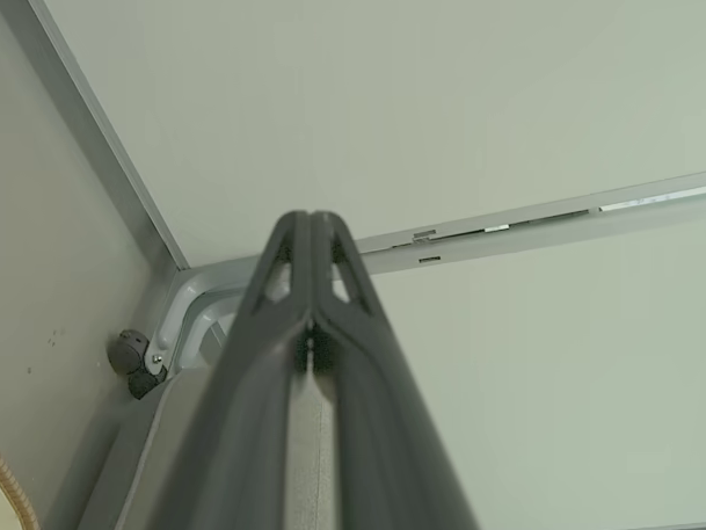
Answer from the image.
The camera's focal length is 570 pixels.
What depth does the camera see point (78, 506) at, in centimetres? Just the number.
72
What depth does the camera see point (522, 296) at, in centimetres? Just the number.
99
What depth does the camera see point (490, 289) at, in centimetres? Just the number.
99
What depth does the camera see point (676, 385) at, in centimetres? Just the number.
113
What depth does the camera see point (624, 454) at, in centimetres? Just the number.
128
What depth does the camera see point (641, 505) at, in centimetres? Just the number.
141
